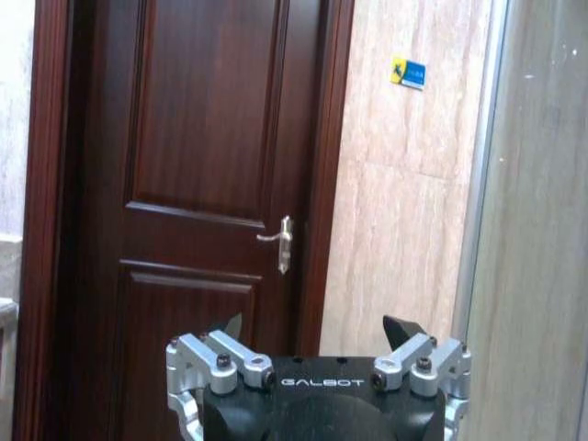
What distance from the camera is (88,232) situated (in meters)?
0.88

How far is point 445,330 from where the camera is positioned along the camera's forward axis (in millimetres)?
1050

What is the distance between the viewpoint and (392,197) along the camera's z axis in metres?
0.99

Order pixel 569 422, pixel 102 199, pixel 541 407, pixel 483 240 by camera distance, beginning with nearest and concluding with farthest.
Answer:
pixel 569 422 → pixel 541 407 → pixel 102 199 → pixel 483 240

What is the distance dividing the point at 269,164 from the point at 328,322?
1.419 ft

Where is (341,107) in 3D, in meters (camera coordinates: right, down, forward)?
(0.130, -0.265, 0.921)

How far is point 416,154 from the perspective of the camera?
1008 mm

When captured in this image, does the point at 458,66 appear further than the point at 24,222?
Yes

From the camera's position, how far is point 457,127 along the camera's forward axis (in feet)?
3.41

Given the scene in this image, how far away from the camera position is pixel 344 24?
0.92 m

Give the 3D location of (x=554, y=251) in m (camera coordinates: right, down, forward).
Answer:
(0.677, 0.059, 0.790)

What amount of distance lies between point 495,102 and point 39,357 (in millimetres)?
1493

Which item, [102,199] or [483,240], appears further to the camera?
[483,240]

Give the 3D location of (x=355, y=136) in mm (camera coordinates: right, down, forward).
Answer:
(180, -205, 958)

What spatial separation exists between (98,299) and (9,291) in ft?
0.64

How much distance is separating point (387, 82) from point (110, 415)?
3.875ft

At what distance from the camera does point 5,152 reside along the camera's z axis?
755mm

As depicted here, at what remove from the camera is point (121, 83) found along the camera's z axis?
35.07 inches

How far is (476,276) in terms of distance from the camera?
1017mm

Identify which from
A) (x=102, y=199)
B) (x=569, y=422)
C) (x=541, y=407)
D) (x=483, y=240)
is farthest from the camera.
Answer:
(x=483, y=240)

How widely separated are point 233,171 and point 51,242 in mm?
503

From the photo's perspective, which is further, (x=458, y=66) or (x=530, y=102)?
(x=458, y=66)

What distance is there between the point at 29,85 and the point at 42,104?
5.8 centimetres
